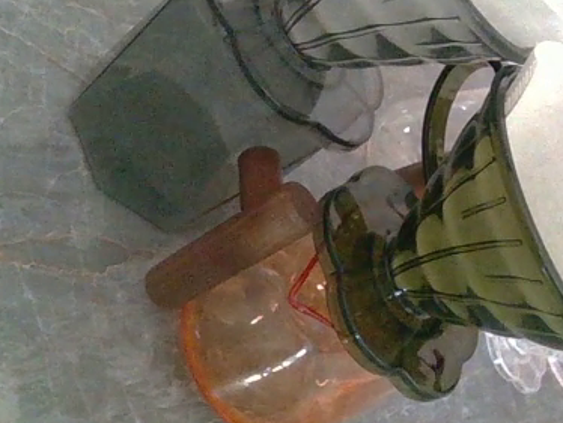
Point (x=411, y=116) — depth? Round it. Answer: Looks like 0.52m.
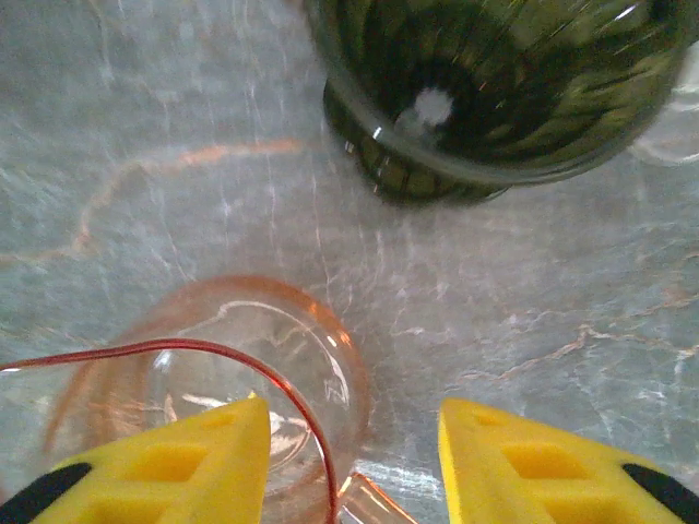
Point (x=414, y=108) — depth? Round it. Answer: Looks like 0.19m.
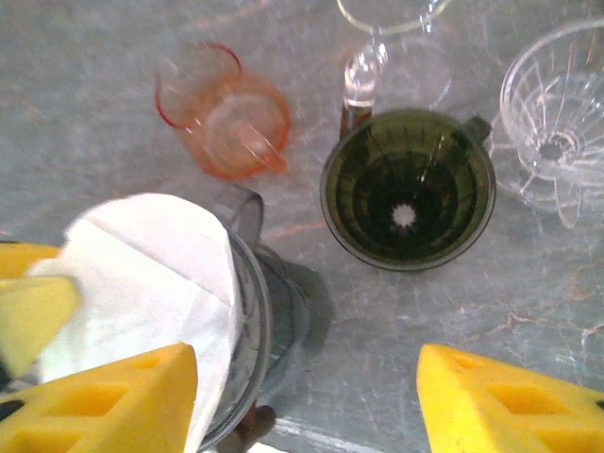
Point (x=44, y=28) — depth? Round it. Answer: Looks like 0.47m.
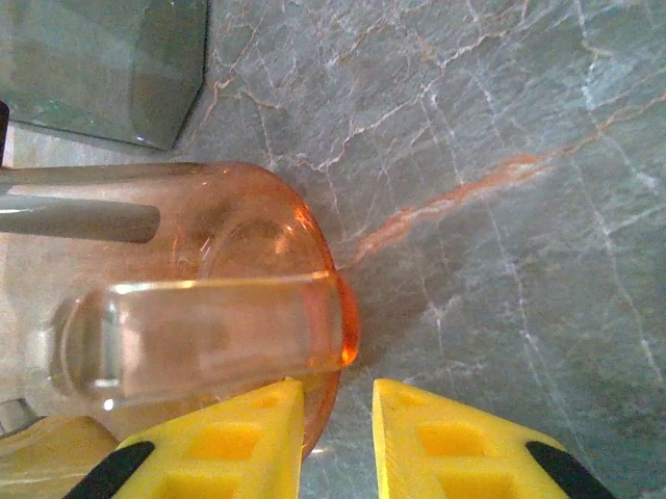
Point (x=253, y=132) — depth? Round it. Answer: Looks like 0.15m.
